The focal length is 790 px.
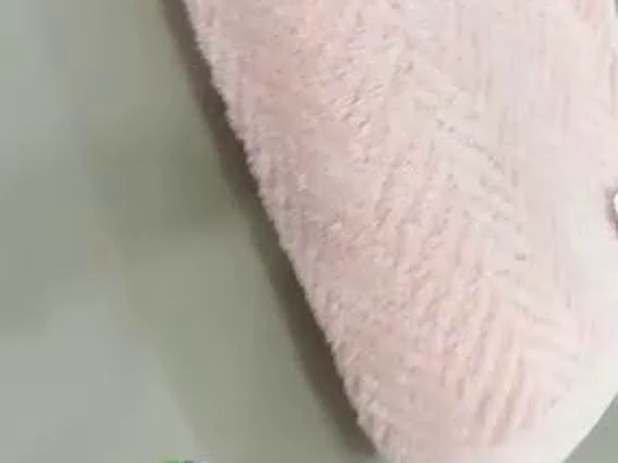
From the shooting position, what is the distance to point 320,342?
0.943ft

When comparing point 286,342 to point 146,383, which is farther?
point 286,342

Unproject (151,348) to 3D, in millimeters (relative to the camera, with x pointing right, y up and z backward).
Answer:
(-51, -37, -250)

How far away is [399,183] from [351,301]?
3.8 centimetres

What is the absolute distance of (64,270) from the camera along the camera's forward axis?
23.7 centimetres

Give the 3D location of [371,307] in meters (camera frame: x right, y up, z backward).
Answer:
(0.018, -0.023, -0.235)

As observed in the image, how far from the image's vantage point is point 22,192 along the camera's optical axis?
231 mm

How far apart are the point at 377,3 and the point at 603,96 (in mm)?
130

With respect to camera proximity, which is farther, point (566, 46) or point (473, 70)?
point (566, 46)

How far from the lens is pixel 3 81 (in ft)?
0.75

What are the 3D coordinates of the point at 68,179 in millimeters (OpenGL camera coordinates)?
(-75, 16, -239)

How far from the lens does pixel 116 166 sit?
0.812 ft

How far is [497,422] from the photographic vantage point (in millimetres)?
240

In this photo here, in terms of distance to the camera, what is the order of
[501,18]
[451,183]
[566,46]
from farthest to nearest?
[566,46]
[501,18]
[451,183]

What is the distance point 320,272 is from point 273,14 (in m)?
0.08

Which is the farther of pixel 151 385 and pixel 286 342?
pixel 286 342

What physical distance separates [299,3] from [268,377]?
0.13 meters

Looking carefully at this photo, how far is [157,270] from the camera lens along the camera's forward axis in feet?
0.83

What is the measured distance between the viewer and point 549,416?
9.83 inches

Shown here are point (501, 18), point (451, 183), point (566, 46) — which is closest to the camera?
point (451, 183)

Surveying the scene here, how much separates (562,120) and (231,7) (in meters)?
0.14

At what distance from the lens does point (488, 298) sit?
0.24 m

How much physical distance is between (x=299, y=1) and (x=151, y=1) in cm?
6.8
